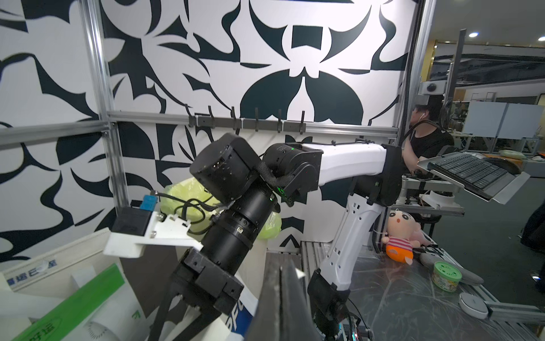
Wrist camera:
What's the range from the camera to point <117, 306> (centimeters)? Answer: 27 cm
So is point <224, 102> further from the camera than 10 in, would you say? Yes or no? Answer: Yes
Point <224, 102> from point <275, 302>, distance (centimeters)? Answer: 67 cm
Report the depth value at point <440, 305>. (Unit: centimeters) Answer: 55 cm
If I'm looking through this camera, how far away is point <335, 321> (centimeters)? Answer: 42 cm
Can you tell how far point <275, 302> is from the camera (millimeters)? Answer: 67 mm
